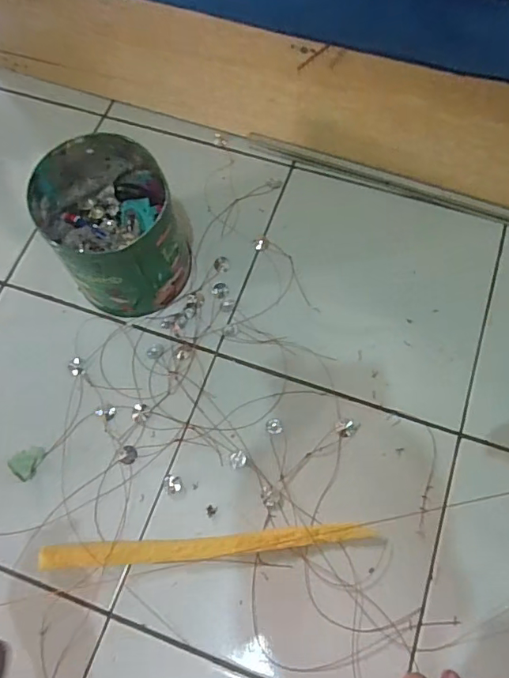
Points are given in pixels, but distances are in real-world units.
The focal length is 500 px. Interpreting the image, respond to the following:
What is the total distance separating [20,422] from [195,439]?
205mm

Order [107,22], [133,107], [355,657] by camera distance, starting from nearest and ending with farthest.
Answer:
1. [355,657]
2. [107,22]
3. [133,107]

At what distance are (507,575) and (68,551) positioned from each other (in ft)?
1.49

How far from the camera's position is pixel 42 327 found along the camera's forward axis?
0.61 meters

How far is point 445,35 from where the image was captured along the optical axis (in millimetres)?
477

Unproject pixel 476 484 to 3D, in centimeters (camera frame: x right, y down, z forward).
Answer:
(24.2, 15.8, 54.2)

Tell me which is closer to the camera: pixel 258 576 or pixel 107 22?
pixel 258 576

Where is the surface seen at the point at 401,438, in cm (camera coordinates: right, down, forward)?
(16.7, 11.2, 56.4)

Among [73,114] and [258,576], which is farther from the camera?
[73,114]

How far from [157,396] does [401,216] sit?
1.319ft

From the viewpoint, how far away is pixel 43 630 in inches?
19.83

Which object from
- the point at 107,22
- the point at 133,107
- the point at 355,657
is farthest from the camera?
the point at 133,107

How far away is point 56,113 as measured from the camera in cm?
79.5

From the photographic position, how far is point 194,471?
0.56m

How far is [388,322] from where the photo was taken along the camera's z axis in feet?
2.02

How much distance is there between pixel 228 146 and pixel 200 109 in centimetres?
6.5

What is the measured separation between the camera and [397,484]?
1.799ft

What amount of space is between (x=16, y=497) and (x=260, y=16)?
1.876ft

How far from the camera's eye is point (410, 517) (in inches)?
21.07

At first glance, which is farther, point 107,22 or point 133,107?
point 133,107

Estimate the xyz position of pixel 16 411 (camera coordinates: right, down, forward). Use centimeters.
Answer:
(-27.9, 8.5, 58.3)

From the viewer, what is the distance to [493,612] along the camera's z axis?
497 millimetres

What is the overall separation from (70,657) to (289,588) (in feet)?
0.75
